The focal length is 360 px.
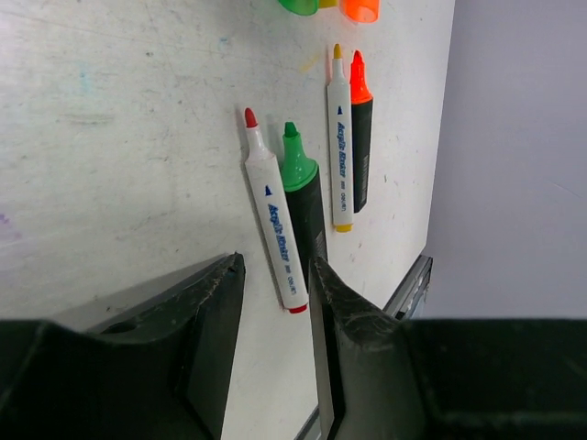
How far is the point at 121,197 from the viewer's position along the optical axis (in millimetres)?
101

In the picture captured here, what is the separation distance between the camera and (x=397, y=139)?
1.125 ft

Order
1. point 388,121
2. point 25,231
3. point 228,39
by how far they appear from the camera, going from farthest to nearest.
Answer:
point 388,121
point 228,39
point 25,231

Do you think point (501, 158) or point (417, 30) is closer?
point (417, 30)

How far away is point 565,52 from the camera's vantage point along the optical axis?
478mm

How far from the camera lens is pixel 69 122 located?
8.6cm

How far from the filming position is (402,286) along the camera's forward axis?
0.501 meters

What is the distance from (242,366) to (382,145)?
0.706 ft

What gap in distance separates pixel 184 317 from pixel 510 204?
60.4 cm

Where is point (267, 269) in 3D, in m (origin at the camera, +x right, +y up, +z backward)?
(-0.009, -0.023, -0.176)

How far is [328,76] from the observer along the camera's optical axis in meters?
0.198

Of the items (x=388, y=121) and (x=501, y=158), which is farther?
(x=501, y=158)

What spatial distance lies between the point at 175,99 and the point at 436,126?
18.79 inches

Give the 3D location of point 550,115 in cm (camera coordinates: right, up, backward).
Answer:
(37.3, 15.3, -50.3)

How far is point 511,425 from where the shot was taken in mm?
29

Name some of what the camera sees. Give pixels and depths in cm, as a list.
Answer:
- orange-tipped marker (362,137): 22.0 cm
- yellow-tipped white pen (339,137): 20.8 cm
- uncapped green marker (303,196): 16.4 cm

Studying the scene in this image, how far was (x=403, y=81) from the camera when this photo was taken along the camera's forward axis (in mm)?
329

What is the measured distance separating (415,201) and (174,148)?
1.313 feet
